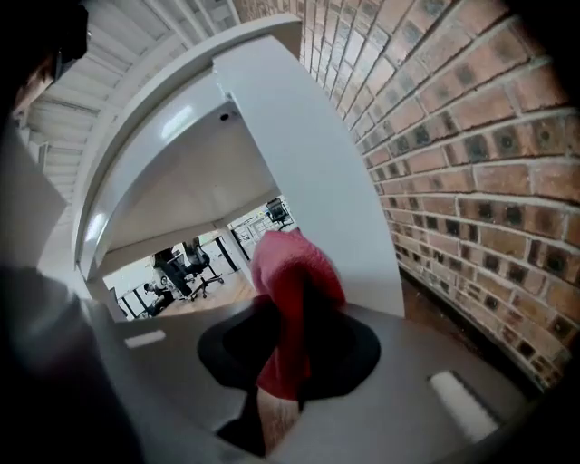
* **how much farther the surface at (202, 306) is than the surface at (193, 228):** 34.2 in
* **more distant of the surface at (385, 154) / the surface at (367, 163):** the surface at (367, 163)
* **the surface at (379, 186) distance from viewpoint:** 18.5 in
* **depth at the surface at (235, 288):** 62.3 in
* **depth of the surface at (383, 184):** 17.2 in
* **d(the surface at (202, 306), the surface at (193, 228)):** 59.4 in
